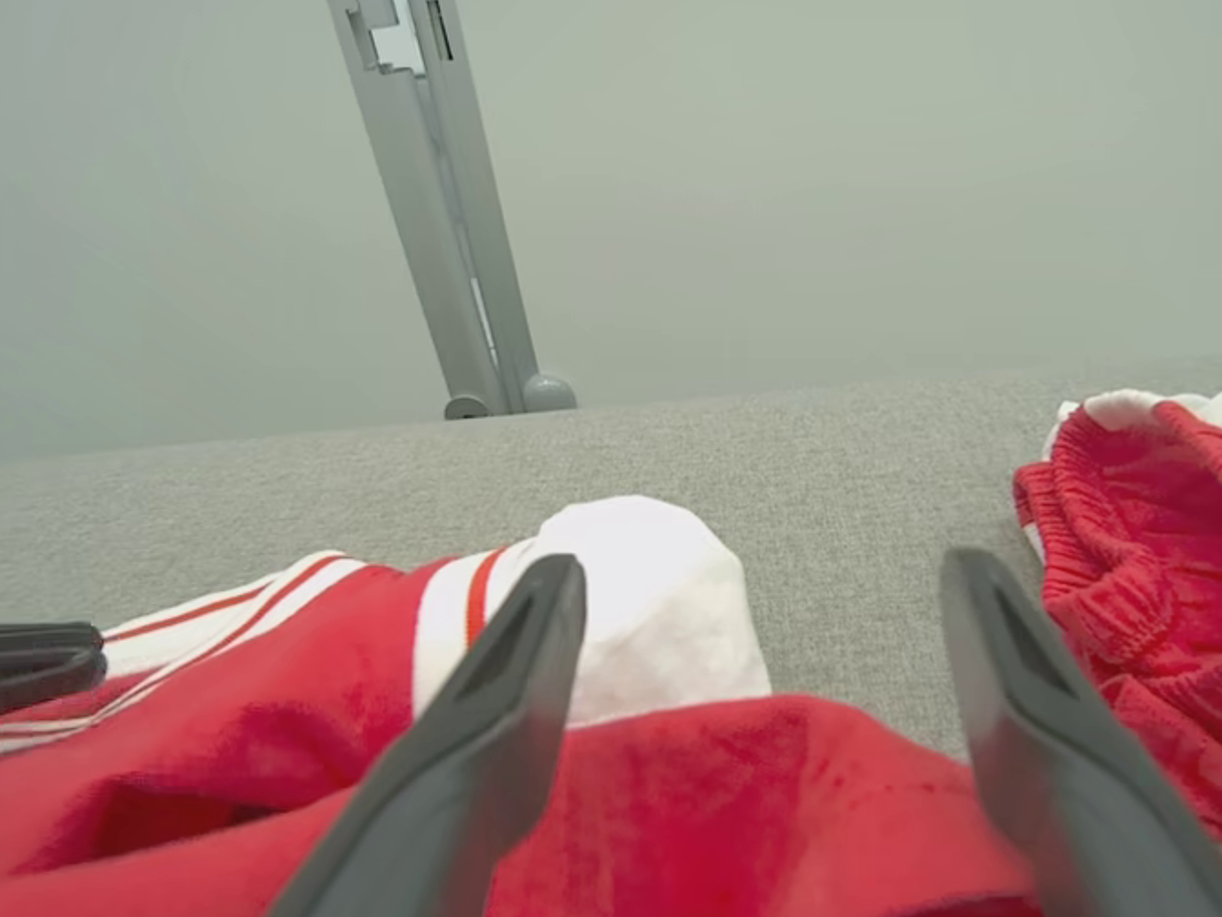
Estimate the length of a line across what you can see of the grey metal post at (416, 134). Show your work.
Actual span: about 7.4 cm
Opposite edges: (374, 147), (479, 117)
Span in pixels = sqrt((479 - 374)^2 + (147 - 117)^2) = 109 px
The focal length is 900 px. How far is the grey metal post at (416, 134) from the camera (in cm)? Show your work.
Distance from the camera = focal length * actual span / span in pixels = 900 * 7.4 / 109 = 61.1 cm
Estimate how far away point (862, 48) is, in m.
0.58
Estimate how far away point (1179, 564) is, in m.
0.22
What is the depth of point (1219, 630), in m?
0.20
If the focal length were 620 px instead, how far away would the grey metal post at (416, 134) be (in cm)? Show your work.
Distance from the camera = focal length * actual span / span in pixels = 620 * 7.4 / 109 = 42.1 cm
